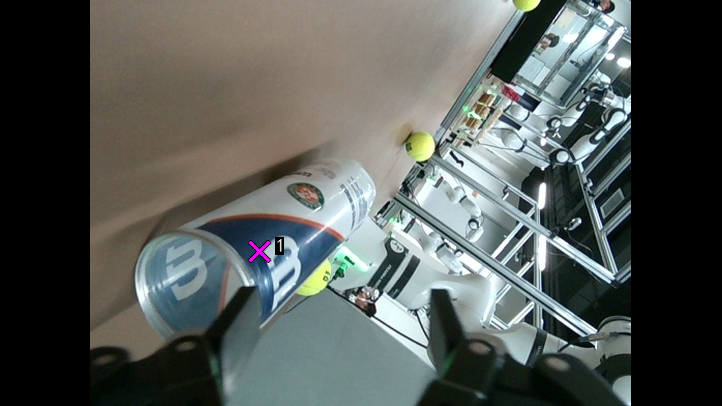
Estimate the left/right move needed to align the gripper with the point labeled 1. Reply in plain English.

47 mm to the left to line up with the point labeled 1.

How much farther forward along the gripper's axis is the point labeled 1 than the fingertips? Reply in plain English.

It's 44 mm.

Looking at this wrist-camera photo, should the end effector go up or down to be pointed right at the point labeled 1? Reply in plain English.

The gripper should go up.

